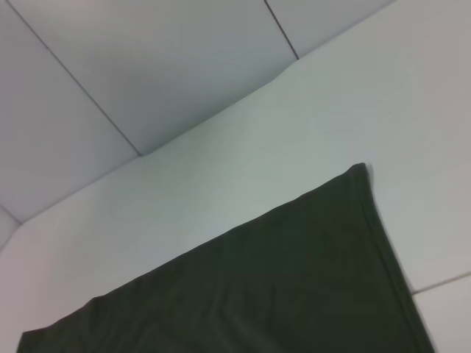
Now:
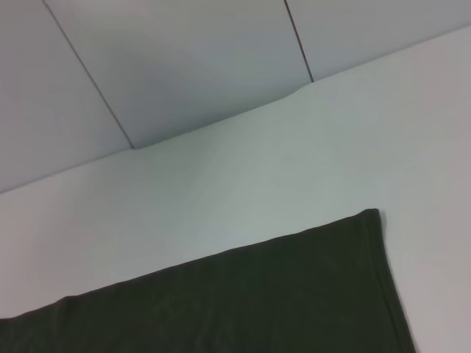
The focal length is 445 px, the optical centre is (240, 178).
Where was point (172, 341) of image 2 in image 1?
[189, 318]
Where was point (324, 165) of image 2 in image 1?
[313, 134]
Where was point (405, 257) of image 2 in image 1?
[391, 202]
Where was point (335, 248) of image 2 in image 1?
[328, 207]
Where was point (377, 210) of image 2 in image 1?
[363, 164]
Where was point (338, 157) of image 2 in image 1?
[326, 124]
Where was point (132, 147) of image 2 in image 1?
[139, 155]
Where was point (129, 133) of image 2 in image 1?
[134, 142]
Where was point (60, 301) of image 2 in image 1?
[89, 303]
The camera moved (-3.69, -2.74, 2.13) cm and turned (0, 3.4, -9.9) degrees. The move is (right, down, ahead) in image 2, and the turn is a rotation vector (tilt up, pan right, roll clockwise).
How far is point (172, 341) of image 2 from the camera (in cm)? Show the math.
In image 1: (189, 318)
Lens distortion: small
Corrected for the turn = (189, 318) rotated by (0, -3.4, 9.9) degrees = (139, 306)
Shift in y = 306 − 341 = -35 px
Pixels from centre = 306 − 178 = 128 px
Depth = (focal length × move down − pixels from centre × move ahead) ÷ shift = (445 × (-2.74) − 128 × 2.13) ÷ (-35) = (-1219.3 − 272.64) ÷ (-35) = -1491.94 ÷ (-35) = 42.6 cm
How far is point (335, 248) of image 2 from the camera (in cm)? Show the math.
In image 1: (328, 207)
Lens distortion: small
Corrected for the turn = (328, 207) rotated by (0, -3.4, 9.9) degrees = (295, 219)
Shift in x = 295 − 335 = -40 px
Pixels from centre = 295 − 240 = 55 px
Depth = (focal length × move right − pixels from centre × move ahead) ÷ shift = (445 × (-3.69) − 55 × 2.13) ÷ (-40) = (-1642.05 − 117.15) ÷ (-40) = -1759.2 ÷ (-40) = 44.0 cm
